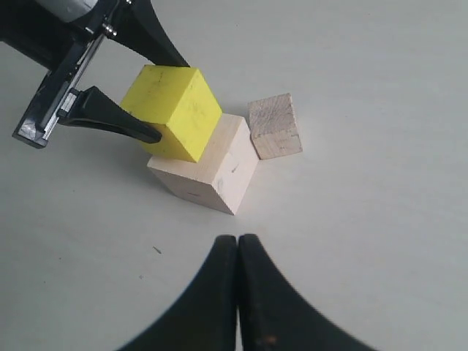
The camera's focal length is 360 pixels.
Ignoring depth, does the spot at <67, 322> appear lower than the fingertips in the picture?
Yes.
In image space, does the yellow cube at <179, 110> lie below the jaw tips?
No.
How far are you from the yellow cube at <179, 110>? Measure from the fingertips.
Roughly 19.4 cm.
